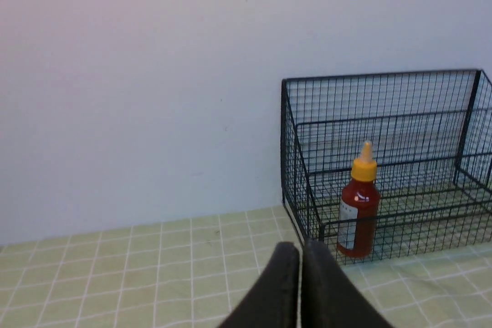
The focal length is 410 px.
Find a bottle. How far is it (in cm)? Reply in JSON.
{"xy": [361, 196], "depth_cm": 52.3}
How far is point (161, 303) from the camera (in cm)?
54.6
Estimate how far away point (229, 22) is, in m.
0.573
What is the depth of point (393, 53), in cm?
66.0
